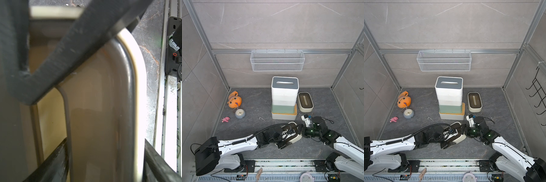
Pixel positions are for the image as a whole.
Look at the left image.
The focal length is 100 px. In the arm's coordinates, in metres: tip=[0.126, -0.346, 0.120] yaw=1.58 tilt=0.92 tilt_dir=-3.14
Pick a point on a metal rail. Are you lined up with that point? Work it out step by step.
Metal rail: at (169, 126)
Where the gripper would land, going straight down: (103, 142)
Offset right in the picture ≈ 0.137 m
Offset up in the picture ≈ 0.028 m
Picture right, in the arm's axes = (cos(yaw), sin(yaw)) = (cos(1.58), sin(1.58)) = (-0.009, 1.000)
Picture up, in the arm's axes = (-sin(yaw), cos(yaw)) = (-1.000, -0.009)
Move = offset right * picture right + offset up * picture up = 0.137 * (-0.009, 1.000) + 0.028 * (-1.000, -0.009) = (-0.029, 0.137) m
Target = tip + move = (0.126, -0.346) + (-0.029, 0.137) = (0.097, -0.209) m
Length of the move = sqrt((-0.029)^2 + 0.137^2) = 0.140 m
Lined up (within 0.02 m)? 0.140 >= 0.02, so no
